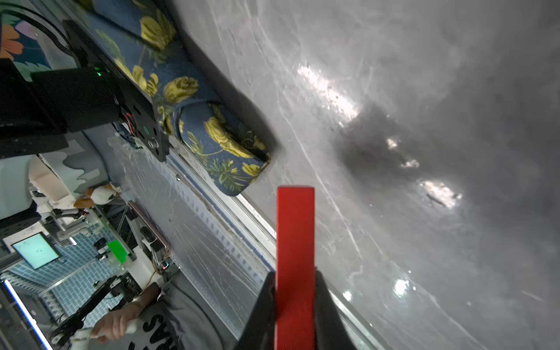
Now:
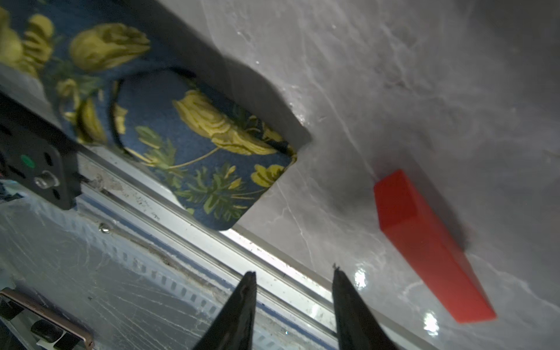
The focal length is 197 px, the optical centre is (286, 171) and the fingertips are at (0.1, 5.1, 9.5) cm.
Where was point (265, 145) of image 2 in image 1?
[248, 152]
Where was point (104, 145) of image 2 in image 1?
[175, 137]
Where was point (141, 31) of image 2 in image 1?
[195, 79]
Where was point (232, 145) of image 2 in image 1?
[229, 149]
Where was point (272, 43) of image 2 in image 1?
[262, 90]
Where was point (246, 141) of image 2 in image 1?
[236, 149]
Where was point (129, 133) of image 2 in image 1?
[184, 133]
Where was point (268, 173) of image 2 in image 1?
[250, 168]
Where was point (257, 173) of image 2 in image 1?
[244, 167]
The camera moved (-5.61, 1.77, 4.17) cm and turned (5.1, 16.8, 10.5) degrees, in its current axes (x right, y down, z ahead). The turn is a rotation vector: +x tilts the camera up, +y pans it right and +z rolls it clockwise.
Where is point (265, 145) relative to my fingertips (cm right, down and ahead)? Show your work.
In image 1: (248, 152)
Lens distortion: small
Without the rotation = (248, 152) rotated by (-5.1, -16.8, -10.5) degrees = (181, 182)
Parallax in x = 181 - 265 = -84 px
Pixels from centre = 181 - 286 = -105 px
Depth = (focal length * move right - pixels from centre * move ahead) / parallax = (197 * (-5.61) - (-105) * 4.17) / (-84) = (-1105.17 - (-437.85)) / (-84) = -667.32 / (-84) = 7.9 cm
Right of the camera = (x - centre x) * depth / focal length = (265 - 286) * 7.9 / 197 = -0.8 cm
Down from the camera = (y - centre y) * depth / focal length = (145 - 171) * 7.9 / 197 = -1.0 cm
From the fingertips = (right, down, depth) - fingertips = (-0.8, -1.0, 7.9) - (0.1, 5.1, 9.5) = (-0.9, -6.1, -1.6) cm
Would closing now pinch that exact spot? no
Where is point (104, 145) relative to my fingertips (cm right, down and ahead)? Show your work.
In image 1: (175, 137)
Lens distortion: small, but non-square pixels can throw off triangulation
Depth ≈ 8.4 cm
Right of the camera = (x - centre x) * depth / focal length = (104 - 286) * 8.4 / 197 = -7.8 cm
Down from the camera = (y - centre y) * depth / focal length = (145 - 171) * 8.4 / 197 = -1.1 cm
From the fingertips = (right, down, depth) - fingertips = (-7.8, -1.1, 8.4) - (0.1, 5.1, 9.5) = (-7.9, -6.2, -1.1) cm
Would closing now pinch that exact spot? no
